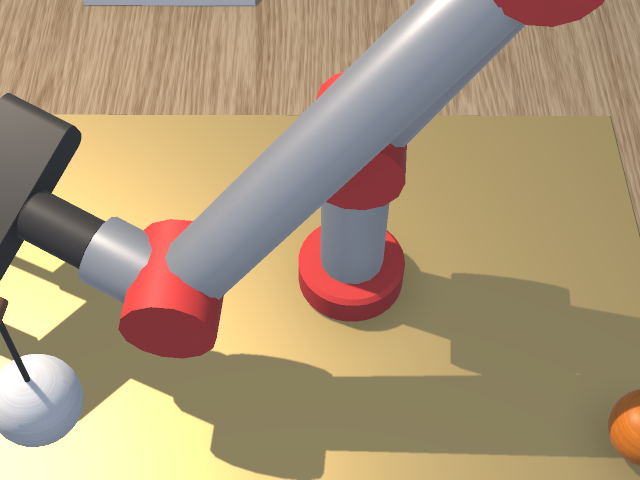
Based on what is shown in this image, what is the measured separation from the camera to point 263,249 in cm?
70.9

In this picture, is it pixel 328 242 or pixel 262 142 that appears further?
pixel 262 142

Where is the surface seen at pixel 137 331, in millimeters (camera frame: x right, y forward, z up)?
(-138, 740, -69)

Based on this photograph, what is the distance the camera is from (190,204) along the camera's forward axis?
0.974 meters

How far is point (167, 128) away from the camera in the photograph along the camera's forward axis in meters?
1.034

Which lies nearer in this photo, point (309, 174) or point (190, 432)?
point (309, 174)

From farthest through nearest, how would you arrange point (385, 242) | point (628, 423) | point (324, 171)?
point (385, 242)
point (628, 423)
point (324, 171)

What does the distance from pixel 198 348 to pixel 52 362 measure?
174 millimetres

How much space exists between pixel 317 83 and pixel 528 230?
3.570 ft

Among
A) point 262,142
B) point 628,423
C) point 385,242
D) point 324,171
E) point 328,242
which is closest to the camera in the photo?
point 324,171

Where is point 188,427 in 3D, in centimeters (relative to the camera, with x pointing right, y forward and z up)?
(-11.2, 83.2, -15.9)

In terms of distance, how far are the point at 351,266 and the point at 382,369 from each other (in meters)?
0.096

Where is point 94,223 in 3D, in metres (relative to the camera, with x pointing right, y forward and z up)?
(-0.175, 0.759, 0.013)

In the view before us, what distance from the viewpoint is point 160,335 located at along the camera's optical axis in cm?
74.2

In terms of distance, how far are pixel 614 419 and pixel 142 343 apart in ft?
1.262

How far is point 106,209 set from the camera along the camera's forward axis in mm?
970

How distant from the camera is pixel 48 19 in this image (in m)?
2.087

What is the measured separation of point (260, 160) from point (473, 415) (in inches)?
12.17

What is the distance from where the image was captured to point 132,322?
73.0 centimetres

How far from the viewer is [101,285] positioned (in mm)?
751

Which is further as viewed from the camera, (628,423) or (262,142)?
(262,142)

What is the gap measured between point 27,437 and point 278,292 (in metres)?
0.366

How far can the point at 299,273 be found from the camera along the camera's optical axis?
2.943 ft
